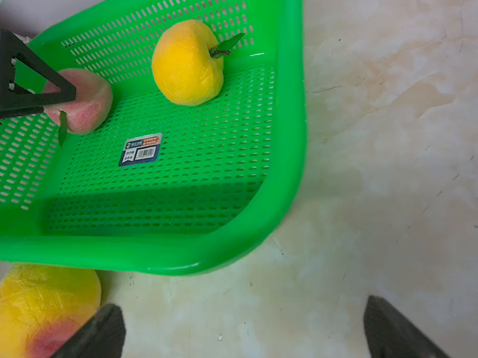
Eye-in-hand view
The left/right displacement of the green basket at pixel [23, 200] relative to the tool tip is 10.3 in to the left.
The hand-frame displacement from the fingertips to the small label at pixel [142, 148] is 4.7 in to the left, 1.8 in down and 9.1 in forward.
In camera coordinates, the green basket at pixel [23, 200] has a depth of 12.9 in.
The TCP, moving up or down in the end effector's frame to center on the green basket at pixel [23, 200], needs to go 3.9 in down.
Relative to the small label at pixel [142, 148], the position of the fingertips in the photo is lower.
